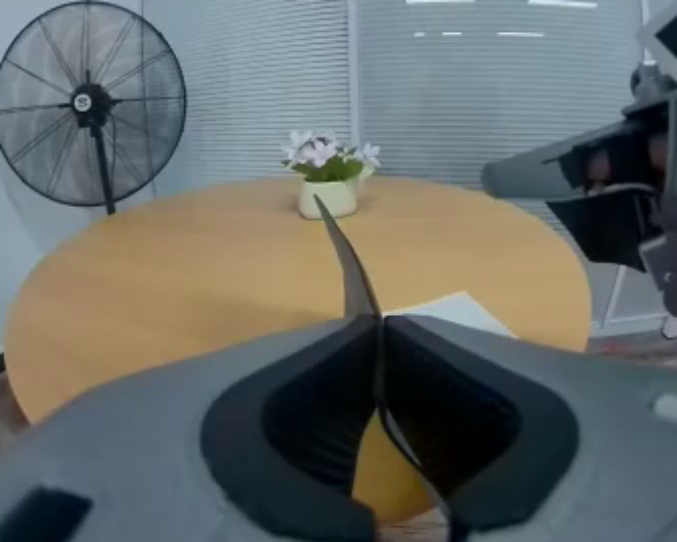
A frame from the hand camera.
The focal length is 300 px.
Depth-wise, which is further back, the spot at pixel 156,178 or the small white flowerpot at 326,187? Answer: the spot at pixel 156,178
